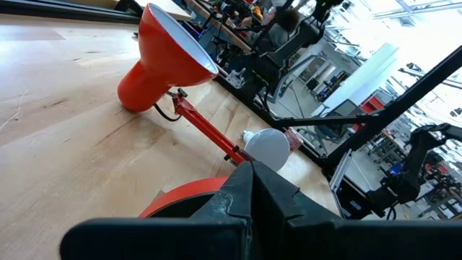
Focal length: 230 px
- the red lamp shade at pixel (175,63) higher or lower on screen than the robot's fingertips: higher
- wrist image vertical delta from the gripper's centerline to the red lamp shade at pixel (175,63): up by 0.037 meters
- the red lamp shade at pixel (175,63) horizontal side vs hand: left
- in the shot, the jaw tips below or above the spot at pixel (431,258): above
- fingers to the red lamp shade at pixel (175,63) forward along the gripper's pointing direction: 0.180 meters
